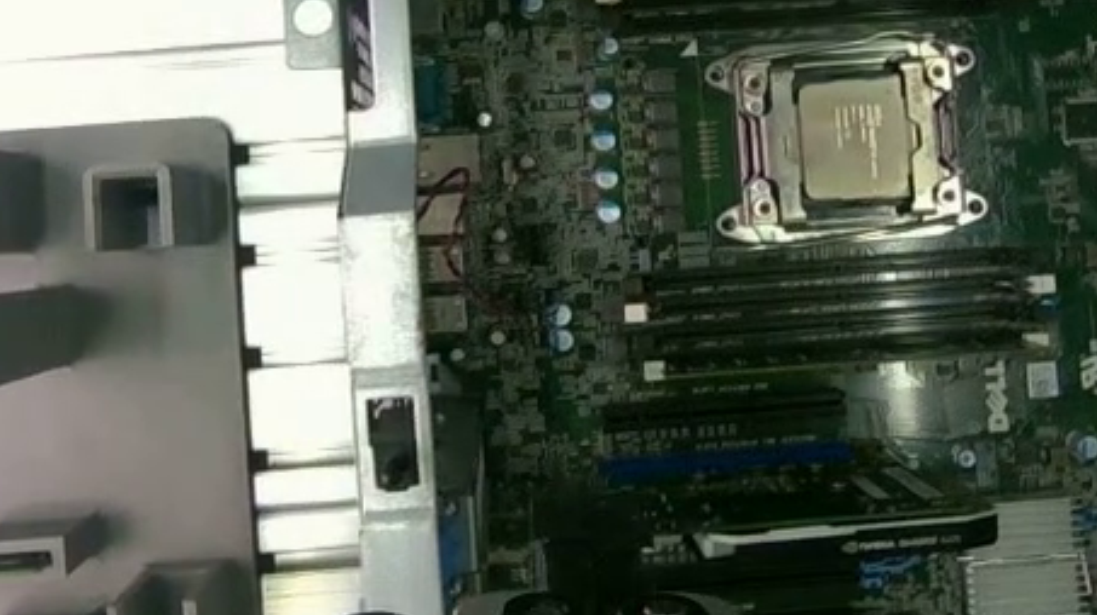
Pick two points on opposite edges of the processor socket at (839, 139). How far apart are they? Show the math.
Actual size ≈ 8.1 cm
Edges: (740, 147), (955, 130)
Apparent size = √((955 − 740)² + (147 − 130)²) = 216 px
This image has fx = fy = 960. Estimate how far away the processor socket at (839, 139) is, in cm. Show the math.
Depth = focal length × actual size / apparent size = 960 × 8.1 / 216 = 36.0 cm
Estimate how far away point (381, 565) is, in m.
0.203
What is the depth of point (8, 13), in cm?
37.5
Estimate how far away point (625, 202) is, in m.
0.357
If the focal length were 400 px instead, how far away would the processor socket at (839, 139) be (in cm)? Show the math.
Depth = focal length × actual size / apparent size = 400 × 8.1 / 216 = 15.0 cm
